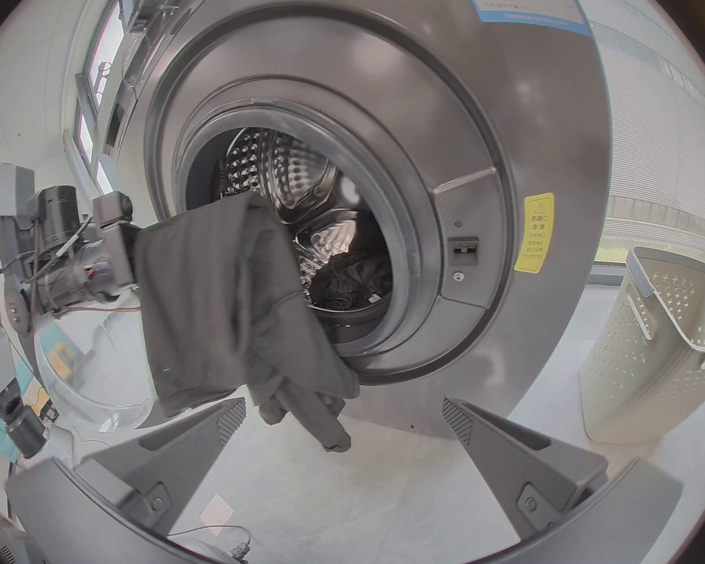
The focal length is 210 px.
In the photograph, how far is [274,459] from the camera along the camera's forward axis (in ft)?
1.398

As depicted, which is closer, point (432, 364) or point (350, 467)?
point (432, 364)

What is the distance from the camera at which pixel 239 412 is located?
82 millimetres

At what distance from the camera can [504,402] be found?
0.727ft

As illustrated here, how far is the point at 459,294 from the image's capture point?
0.537ft

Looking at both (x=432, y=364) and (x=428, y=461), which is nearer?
(x=432, y=364)

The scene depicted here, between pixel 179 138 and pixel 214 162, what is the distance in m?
0.054

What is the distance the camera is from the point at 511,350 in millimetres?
169

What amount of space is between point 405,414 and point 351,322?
8.44 inches

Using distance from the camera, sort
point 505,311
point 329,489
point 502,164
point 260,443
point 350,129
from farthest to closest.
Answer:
point 260,443
point 329,489
point 505,311
point 350,129
point 502,164

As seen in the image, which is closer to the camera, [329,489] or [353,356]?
[353,356]

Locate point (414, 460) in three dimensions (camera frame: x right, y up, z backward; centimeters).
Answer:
(14.3, -38.7, -36.7)

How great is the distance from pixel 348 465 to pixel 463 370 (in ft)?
1.288

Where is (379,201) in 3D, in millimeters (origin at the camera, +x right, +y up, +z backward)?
(19, 56, -143)

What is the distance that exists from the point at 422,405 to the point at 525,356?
0.647 ft

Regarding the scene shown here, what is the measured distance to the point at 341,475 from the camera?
373 mm

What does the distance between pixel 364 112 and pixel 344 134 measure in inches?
0.76

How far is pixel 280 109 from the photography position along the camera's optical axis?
0.390 ft

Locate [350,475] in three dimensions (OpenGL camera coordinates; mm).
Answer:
(3, -435, -370)

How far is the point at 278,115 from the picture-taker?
12.1 centimetres

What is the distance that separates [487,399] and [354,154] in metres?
0.313

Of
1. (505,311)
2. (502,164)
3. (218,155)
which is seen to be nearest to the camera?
(502,164)

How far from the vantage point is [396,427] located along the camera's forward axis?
423mm
